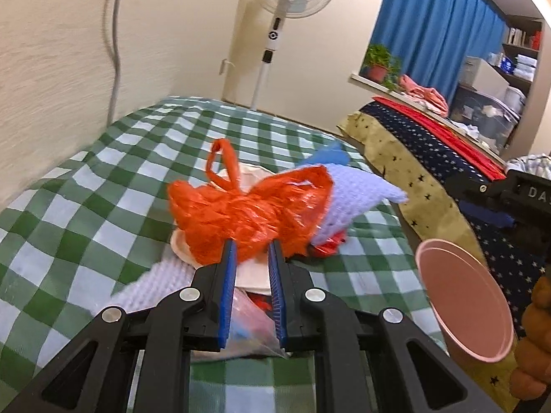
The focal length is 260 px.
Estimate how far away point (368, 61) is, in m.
1.571
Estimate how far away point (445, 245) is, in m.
0.351
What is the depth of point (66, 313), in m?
0.119
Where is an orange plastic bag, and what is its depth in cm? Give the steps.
Position in the image: (284, 206)
Opposite edges: (168, 189), (315, 230)
Apparent size = sqrt((315 - 168)**2 + (230 - 189)**2) = 153 px
True size ~ 12.5 cm
Distance from the camera = focal length * true size / apparent size = 260 * 12.5 / 153 = 21.2 cm
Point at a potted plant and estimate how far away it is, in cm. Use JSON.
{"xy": [378, 59], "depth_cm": 149.7}
